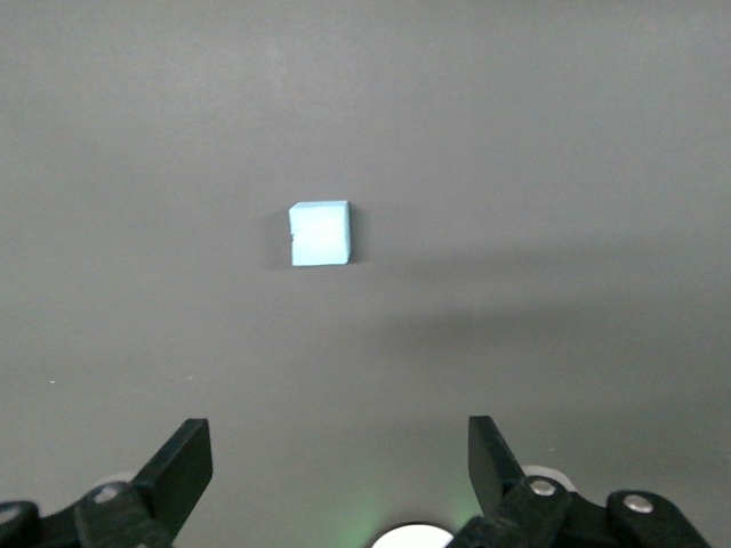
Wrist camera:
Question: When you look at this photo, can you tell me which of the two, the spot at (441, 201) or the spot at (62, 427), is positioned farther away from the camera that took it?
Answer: The spot at (62, 427).

